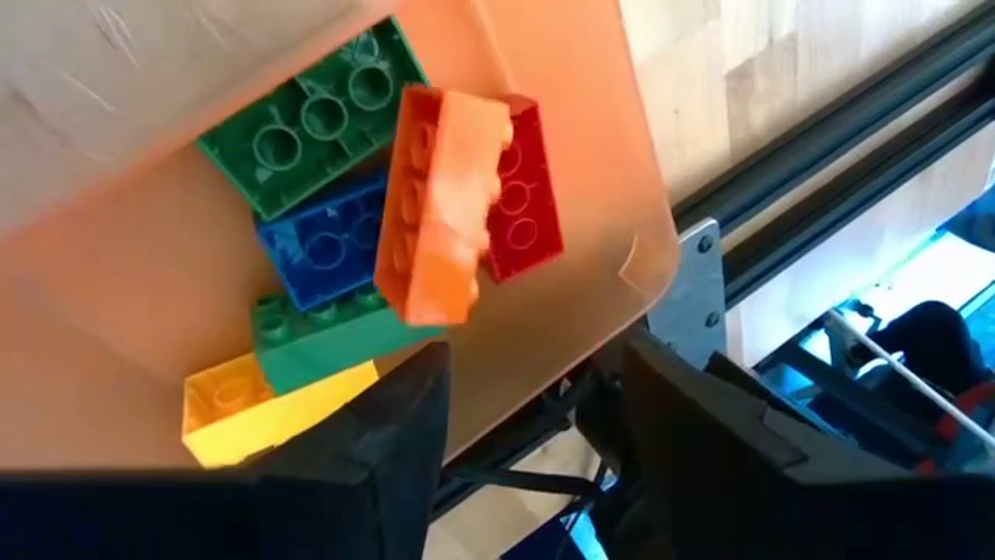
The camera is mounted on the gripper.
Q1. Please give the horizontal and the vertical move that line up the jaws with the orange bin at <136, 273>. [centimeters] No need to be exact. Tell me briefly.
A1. Jog 13 cm to the left and 0 cm up.

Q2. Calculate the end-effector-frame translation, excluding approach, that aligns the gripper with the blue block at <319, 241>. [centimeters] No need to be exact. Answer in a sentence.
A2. The offset is 7 cm to the left and 1 cm up.

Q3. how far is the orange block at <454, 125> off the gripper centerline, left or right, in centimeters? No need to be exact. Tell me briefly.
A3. That's 2 cm to the left.

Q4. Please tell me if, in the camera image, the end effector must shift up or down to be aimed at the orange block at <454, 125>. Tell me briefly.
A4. Looks like up.

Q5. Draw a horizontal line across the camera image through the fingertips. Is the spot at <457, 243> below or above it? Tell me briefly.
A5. In the camera image, the spot at <457, 243> is above the fingertips.

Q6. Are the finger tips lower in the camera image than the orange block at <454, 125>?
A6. Yes.

